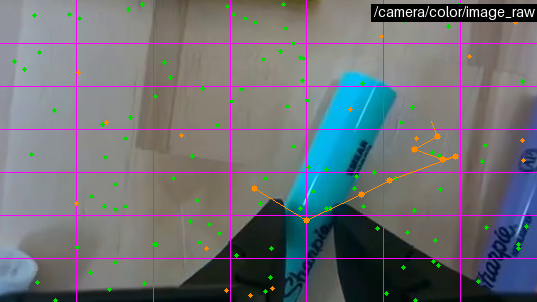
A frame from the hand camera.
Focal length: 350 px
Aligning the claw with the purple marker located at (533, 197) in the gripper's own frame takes 0.063 m right and 0.010 m up.
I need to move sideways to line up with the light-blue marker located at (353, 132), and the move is 0.009 m right.
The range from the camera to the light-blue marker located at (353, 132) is 0.095 m.
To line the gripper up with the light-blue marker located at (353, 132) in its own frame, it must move 0.029 m up.
